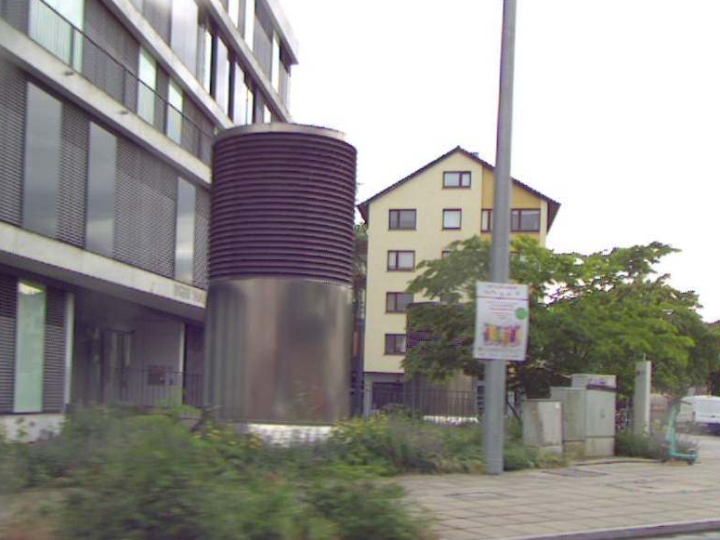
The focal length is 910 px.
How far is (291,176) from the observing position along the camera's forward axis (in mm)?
15237

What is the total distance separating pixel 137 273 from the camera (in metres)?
22.8

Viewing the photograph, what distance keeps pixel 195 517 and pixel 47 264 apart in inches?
544

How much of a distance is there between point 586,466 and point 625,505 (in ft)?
14.1

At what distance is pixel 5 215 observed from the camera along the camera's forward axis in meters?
17.4

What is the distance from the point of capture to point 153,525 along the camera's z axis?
7.36 m

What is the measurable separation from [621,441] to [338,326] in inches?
278

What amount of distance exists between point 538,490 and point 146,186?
50.8ft

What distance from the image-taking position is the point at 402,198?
2534 inches

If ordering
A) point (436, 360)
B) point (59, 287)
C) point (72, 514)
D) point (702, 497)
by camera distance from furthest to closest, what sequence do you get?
point (436, 360), point (59, 287), point (702, 497), point (72, 514)

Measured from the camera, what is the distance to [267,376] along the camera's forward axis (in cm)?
1467

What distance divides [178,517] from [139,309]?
24215mm

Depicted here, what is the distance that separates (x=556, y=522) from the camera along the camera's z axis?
949cm

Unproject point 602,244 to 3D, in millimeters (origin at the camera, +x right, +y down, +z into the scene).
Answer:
(6405, -578, 25767)

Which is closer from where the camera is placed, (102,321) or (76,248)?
(76,248)

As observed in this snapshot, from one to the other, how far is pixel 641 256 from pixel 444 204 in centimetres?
4065

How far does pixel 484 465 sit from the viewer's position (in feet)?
48.5

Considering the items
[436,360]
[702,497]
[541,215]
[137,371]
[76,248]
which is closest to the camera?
[702,497]

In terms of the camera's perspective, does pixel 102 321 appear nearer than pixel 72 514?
No

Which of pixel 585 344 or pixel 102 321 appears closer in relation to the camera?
pixel 585 344

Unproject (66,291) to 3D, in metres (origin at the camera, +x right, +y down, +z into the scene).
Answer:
(-7.29, 0.47, 22.12)

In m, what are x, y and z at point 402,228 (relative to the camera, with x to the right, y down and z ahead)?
(2.77, -2.69, 64.08)

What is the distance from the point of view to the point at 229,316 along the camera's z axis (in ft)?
49.0
